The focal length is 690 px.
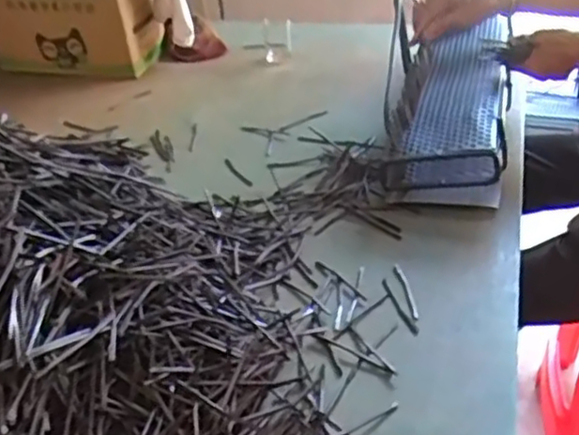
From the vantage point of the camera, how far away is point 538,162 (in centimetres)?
116.7

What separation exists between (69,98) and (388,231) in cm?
80.4

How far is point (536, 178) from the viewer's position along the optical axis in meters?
1.180

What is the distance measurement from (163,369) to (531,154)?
2.669 ft

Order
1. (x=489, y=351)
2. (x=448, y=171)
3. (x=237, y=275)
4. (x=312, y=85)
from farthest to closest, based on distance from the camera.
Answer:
(x=312, y=85), (x=448, y=171), (x=237, y=275), (x=489, y=351)

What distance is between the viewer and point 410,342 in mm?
685

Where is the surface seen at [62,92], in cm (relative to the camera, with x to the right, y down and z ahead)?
(-44.6, -24.5, 142.9)

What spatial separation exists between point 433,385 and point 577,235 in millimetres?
426

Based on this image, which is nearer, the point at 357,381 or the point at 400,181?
the point at 357,381

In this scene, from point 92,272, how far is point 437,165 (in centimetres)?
45.7

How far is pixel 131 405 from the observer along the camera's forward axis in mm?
590

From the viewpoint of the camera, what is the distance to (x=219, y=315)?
26.62 inches

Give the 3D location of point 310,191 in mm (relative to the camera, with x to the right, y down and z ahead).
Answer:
(30, -36, 953)

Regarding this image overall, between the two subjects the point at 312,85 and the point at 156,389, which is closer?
the point at 156,389

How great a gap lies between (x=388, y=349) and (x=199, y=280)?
20.6 centimetres

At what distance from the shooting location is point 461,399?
618 millimetres

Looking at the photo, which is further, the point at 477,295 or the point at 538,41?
the point at 538,41

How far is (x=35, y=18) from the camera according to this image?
4.543 feet

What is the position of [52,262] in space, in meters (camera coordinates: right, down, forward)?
(-0.197, 0.039, 0.596)

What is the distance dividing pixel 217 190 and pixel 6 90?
670 millimetres

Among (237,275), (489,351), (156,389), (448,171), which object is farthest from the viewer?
(448,171)

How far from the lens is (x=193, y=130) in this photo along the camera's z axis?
1177 mm

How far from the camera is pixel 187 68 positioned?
140.5cm
